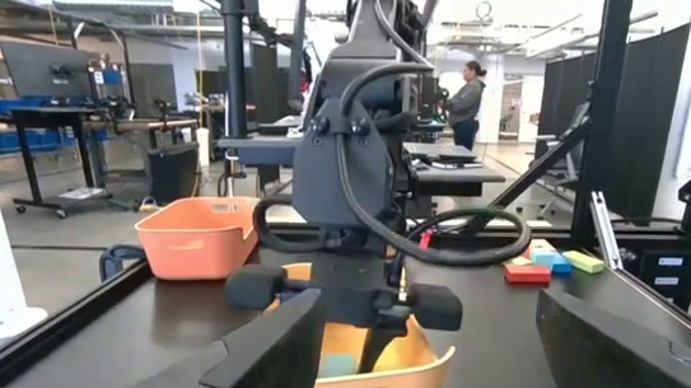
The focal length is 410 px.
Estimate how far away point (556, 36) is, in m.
3.980
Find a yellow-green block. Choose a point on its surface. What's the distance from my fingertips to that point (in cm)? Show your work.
Where the fingertips would meet: pixel (433, 305), depth ≈ 11.0 cm
Yellow-green block: pixel (586, 262), depth ≈ 67.3 cm
Forward = object depth - fingertip depth = 67.3 - 11.0 = 56.3 cm
Right of the fingertips ≈ 30.2 cm
Down from the fingertips ≈ 2.9 cm
Distance = sqrt(forward^2 + right^2 + down^2) = sqrt(56.3^2 + 30.2^2 + 2.9^2) = 64.0 cm
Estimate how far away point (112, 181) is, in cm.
420.5
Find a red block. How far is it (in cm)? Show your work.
Position in the image: (532, 274)
Edges: (505, 274), (550, 274)
Span in the image = 550 - 505 = 45 px
Physical span ≈ 7.0 cm
Depth = focal length * physical span / span in the image = 410 * 7.0 / 45 = 63.8 cm
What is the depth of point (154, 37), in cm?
412.8
